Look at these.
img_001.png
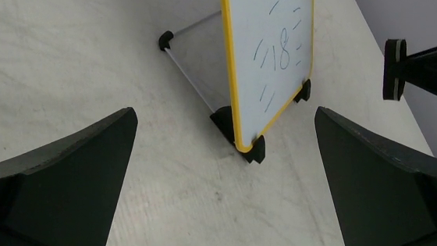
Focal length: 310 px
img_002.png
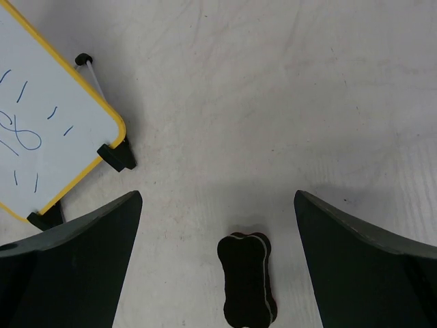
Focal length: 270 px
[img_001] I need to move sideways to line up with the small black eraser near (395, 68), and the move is 191 millimeters right.
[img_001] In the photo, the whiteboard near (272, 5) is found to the right of the gripper.
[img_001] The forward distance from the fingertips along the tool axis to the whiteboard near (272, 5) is 174 millimeters.
